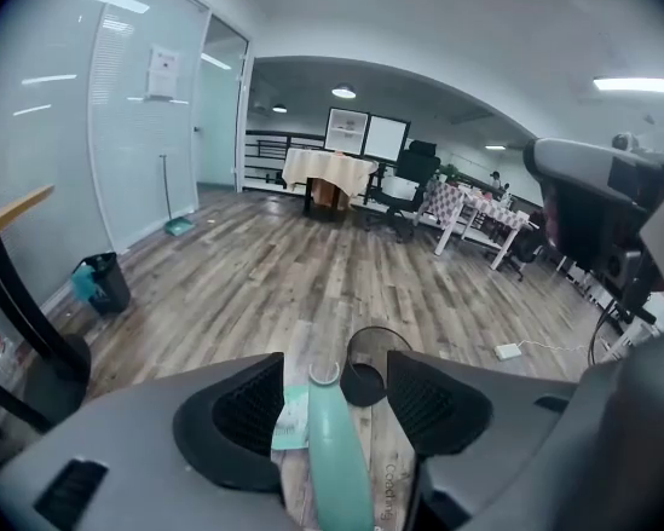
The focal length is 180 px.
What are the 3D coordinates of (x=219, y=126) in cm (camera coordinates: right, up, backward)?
(-168.2, 205.7, -207.6)

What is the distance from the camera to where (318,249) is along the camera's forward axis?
5.070ft

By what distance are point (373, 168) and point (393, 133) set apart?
1.335ft

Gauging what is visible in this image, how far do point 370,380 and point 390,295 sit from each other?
61.4 centimetres

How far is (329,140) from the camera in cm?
170.8

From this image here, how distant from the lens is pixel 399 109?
3.898 m

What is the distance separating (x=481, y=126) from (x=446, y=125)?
108.8 cm

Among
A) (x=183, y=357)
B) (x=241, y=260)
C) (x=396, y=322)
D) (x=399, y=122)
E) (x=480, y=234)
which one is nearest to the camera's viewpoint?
(x=183, y=357)

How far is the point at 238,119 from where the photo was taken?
2.052 metres

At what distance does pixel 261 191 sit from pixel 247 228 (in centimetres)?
142.9

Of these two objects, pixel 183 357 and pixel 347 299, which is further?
pixel 347 299

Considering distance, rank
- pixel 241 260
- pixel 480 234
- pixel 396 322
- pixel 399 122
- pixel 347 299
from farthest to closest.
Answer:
pixel 480 234 > pixel 399 122 > pixel 241 260 > pixel 347 299 > pixel 396 322

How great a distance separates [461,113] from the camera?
3.452 meters

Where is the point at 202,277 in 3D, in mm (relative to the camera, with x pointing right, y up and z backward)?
(-834, -78, -1040)

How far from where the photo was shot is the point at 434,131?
159.39 inches

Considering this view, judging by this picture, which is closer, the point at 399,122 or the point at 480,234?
the point at 399,122

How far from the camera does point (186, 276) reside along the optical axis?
1.016 metres

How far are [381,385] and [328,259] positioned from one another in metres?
0.981

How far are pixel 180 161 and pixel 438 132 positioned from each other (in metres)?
5.937

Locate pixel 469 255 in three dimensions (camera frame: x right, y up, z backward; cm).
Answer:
(187.9, 13.3, -212.0)

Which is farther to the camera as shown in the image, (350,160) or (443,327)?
(350,160)

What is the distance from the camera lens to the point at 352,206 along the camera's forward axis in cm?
273.0

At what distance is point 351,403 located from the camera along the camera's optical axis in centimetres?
61.7
